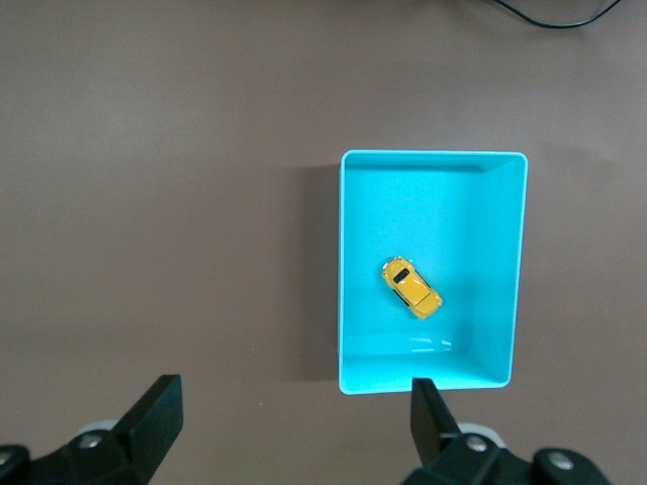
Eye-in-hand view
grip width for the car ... 4.2 cm.
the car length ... 10.2 cm.
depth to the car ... 57.9 cm.
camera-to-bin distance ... 54.3 cm.
